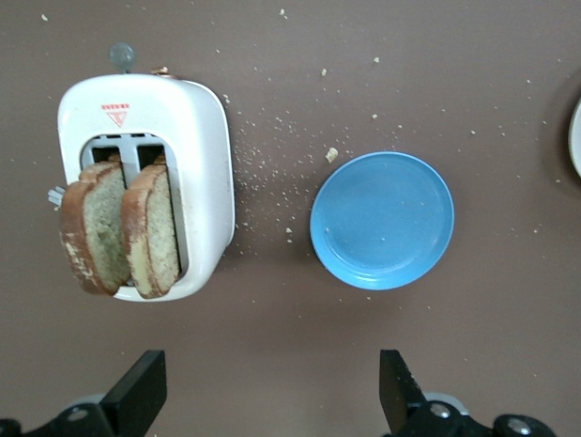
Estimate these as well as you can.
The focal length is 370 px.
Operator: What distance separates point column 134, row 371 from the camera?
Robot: About 13.0cm.
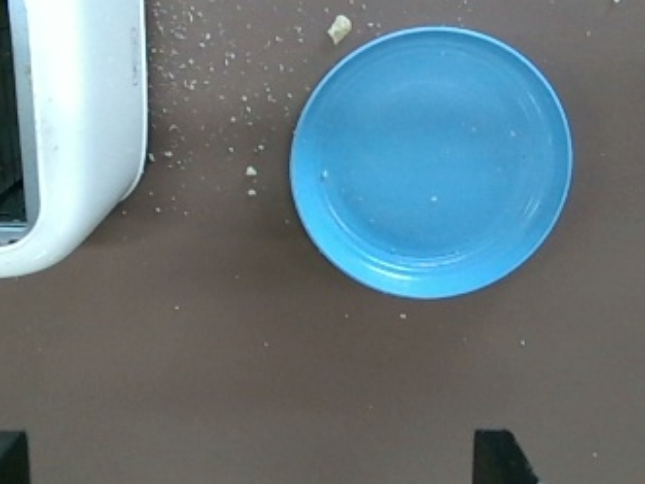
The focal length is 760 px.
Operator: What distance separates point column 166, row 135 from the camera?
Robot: About 54.1cm.
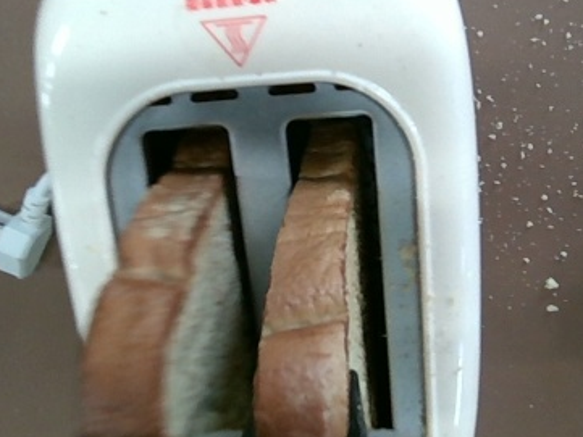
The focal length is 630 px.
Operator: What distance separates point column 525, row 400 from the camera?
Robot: About 38.8cm.
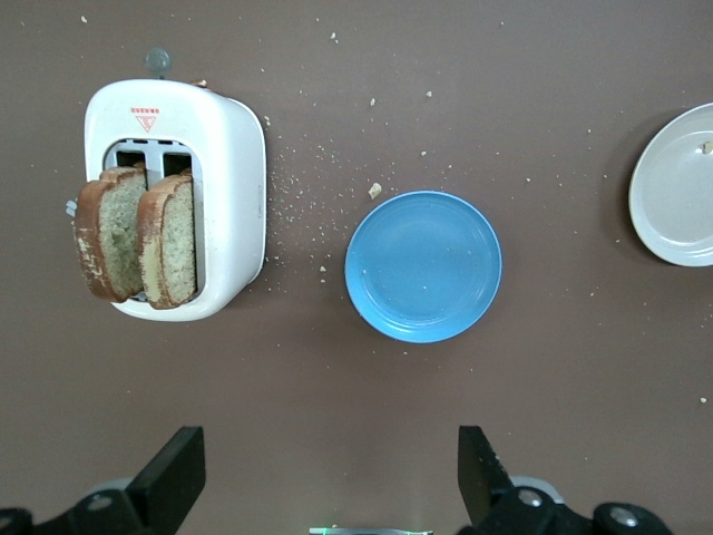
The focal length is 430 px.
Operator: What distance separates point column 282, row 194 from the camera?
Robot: About 54.3cm.
